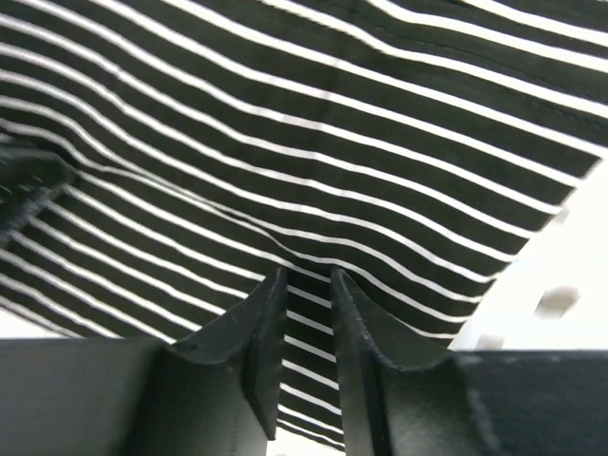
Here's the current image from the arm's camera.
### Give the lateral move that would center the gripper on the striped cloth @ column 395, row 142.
Right 1 inch.

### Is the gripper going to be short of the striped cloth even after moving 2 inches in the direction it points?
No.

